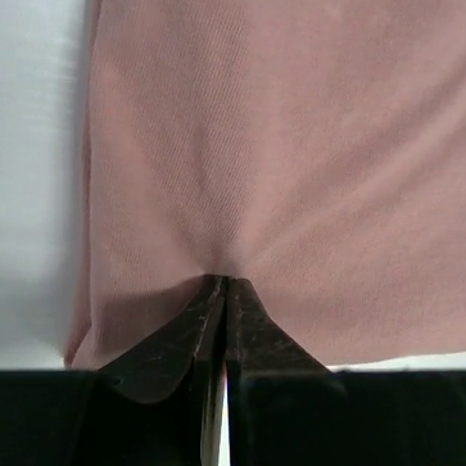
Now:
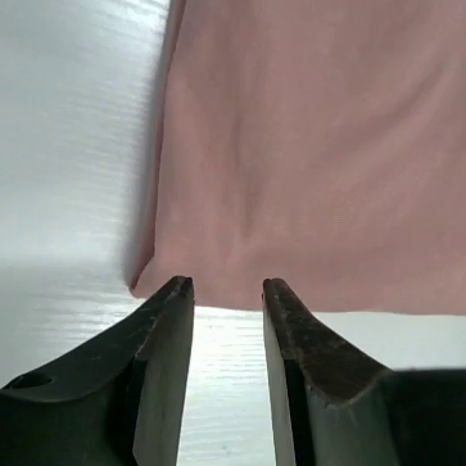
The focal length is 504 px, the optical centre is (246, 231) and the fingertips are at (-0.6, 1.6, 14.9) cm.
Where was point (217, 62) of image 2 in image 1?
[169, 36]
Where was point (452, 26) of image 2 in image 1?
out of view
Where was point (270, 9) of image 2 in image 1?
out of view
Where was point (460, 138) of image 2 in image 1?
out of view
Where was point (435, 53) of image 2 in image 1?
out of view
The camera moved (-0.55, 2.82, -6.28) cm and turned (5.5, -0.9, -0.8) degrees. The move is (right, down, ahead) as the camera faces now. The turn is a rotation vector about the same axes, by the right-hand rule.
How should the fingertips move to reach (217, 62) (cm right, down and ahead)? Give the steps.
Same point in image 1: (169, 36)
Lens distortion: small
Without the rotation = (169, 36) rotated by (-5.5, 0.9, 0.8) degrees = (182, 89)
Parallax in x = 182 − 217 = -35 px
Pixels from centre = 182 − 246 = -64 px
Depth = (focal length × move right − pixels from centre × move ahead) ÷ parallax = (504 × (-0.55) − (-64) × (-6.28)) ÷ (-35) = (-277.2 − 401.92) ÷ (-35) = -679.12 ÷ (-35) = 19.4 cm
Right of the camera = (x − centre x) × depth ÷ focal length = (217 − 246) × 19.4 ÷ 504 = -1.1 cm
Down from the camera = (y − centre y) × depth ÷ focal length = (62 − 231) × 19.4 ÷ 504 = -6.5 cm
From the fingertips = (right, down, depth) − fingertips = (-1.1, -6.5, 19.4) − (-0.6, 1.6, 14.9) = (-0.5, -8.1, 4.5) cm
Between the fingers? no
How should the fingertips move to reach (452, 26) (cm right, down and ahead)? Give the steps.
Same point in image 1: out of view, so can't triangulate
Depth by eye ≈ 22.5 cm
Right of the camera ≈ 9.3 cm
Down from the camera ≈ -9.3 cm
From the fingertips = (right, down, depth) − fingertips = (9.3, -9.3, 22.5) − (-0.6, 1.6, 14.9) = (9.9, -10.9, 7.6) cm
Between the fingers? no
